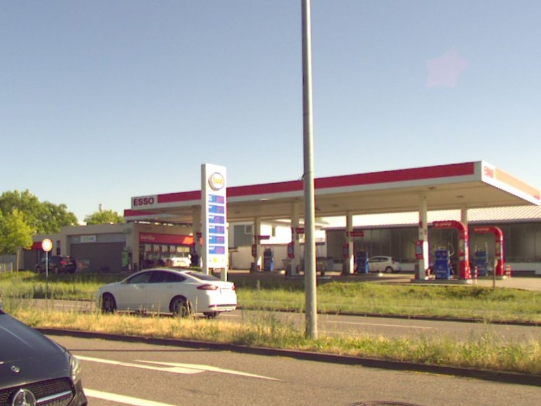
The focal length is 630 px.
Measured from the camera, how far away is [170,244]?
58154 mm

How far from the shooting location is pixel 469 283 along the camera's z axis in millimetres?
36659

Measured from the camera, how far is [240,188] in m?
40.5

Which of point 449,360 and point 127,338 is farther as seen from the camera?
point 127,338

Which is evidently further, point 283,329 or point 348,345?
point 283,329

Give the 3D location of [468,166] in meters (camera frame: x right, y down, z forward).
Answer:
(9.46, -1.67, 34.05)

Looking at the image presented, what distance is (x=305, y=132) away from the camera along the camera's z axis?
33.6ft

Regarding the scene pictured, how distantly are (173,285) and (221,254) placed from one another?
46.2ft

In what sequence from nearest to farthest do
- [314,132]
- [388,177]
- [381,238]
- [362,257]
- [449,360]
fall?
[449,360] → [314,132] → [388,177] → [362,257] → [381,238]

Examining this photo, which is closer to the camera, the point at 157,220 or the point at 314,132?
the point at 314,132

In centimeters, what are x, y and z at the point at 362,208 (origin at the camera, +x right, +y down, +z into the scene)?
(640, 49, 4825)

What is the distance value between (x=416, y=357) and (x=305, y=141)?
3553 mm

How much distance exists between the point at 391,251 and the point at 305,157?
50.9 m

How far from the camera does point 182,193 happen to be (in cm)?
4277

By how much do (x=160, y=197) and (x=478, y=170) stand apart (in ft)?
66.1

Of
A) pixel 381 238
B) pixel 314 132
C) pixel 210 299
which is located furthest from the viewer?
pixel 381 238

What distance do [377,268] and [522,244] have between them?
430 inches

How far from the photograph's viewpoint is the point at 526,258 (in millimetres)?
55328

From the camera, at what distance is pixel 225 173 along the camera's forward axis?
33.0 meters

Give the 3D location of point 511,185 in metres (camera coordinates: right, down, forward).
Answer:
(13.14, -0.85, 39.10)

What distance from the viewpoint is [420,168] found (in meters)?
35.1

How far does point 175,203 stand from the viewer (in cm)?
4297

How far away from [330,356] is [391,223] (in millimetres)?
53034
